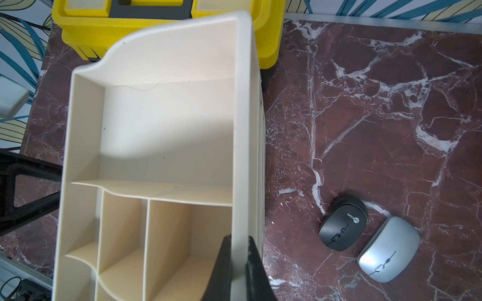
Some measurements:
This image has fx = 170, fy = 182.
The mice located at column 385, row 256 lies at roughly 292 mm from the camera.
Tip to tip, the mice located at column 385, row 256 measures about 111 mm.
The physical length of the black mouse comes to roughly 99 mm.
